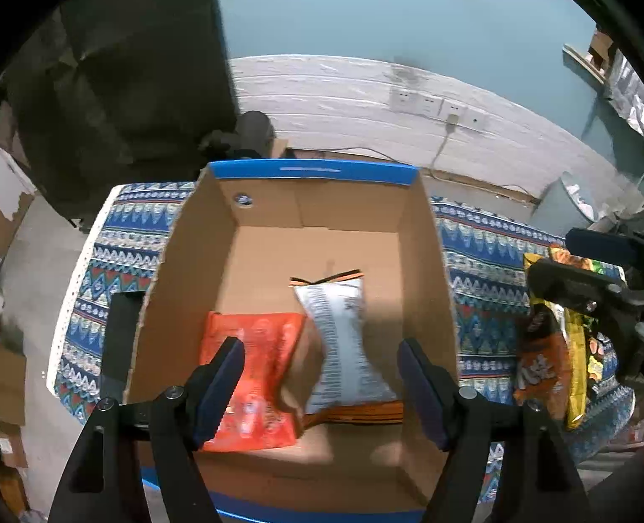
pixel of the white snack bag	(343, 338)
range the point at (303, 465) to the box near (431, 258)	23.1 centimetres
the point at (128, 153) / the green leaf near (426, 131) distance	Not in frame
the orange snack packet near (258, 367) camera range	21.4 centimetres
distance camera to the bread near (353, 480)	Not in this picture
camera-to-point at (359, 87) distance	65.1 centimetres
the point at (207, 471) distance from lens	15.4 centimetres
